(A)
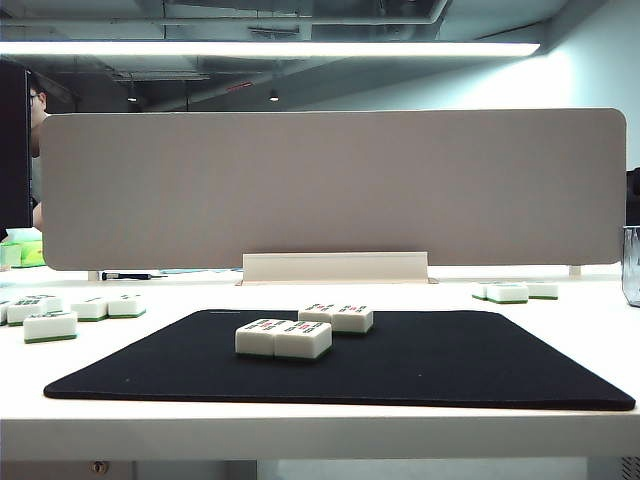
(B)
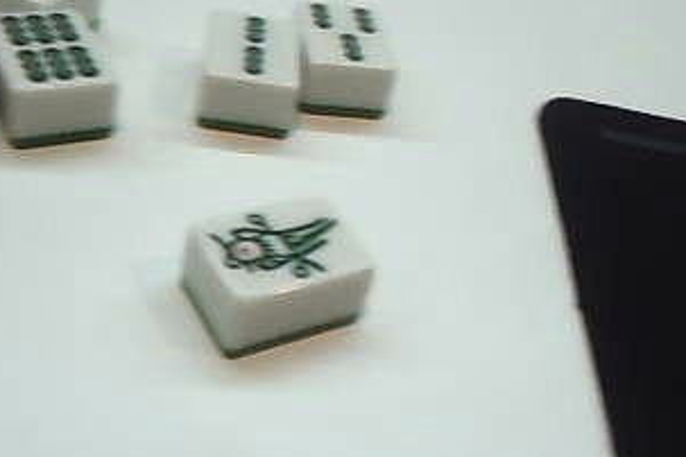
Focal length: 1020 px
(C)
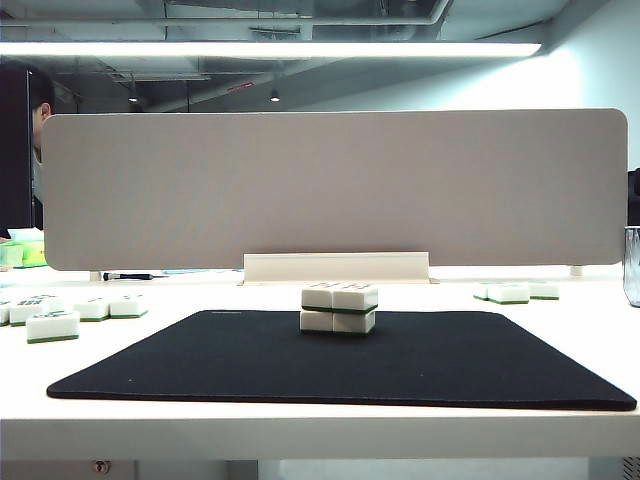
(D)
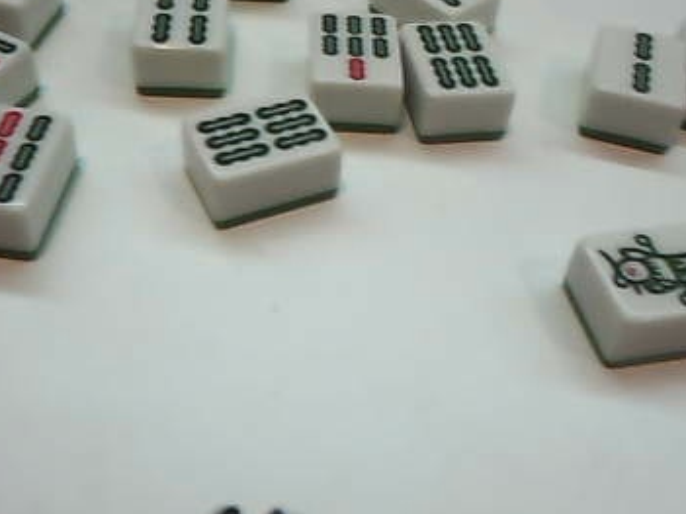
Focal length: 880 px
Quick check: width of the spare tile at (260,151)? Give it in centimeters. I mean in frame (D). It measures about 4.8 centimeters.
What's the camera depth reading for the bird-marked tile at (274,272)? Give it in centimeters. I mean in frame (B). That's 26.8 centimeters.
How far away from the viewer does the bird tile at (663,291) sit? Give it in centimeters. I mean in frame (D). Roughly 24.6 centimeters.
